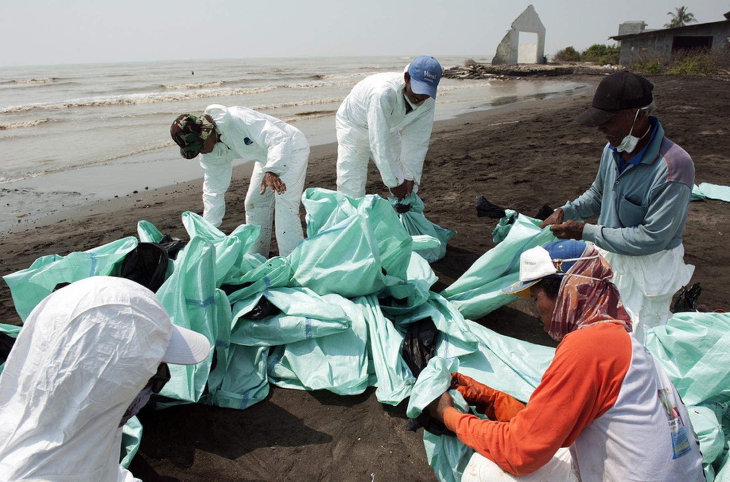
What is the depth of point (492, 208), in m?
3.23
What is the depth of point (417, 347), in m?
2.70
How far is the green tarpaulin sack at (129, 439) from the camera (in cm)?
215.0
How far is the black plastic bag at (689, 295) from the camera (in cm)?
279.3
